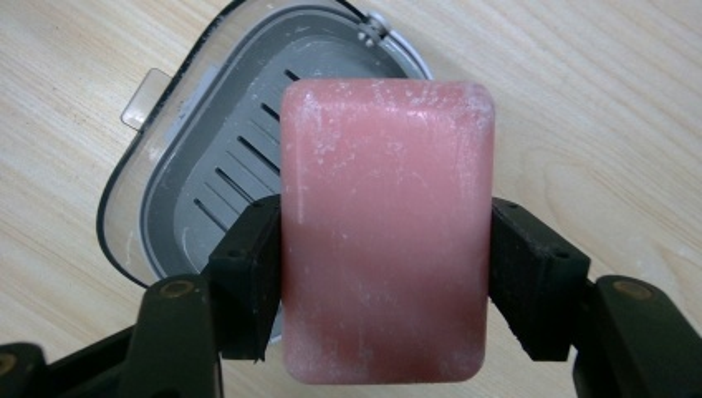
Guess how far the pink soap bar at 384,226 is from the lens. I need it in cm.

7.8 cm

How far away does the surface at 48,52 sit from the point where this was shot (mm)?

170 mm

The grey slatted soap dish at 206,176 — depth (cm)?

15.3 cm

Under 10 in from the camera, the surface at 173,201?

yes

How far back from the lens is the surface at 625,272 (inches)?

7.1 in

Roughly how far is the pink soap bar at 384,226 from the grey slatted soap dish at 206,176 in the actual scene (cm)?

10.4 cm

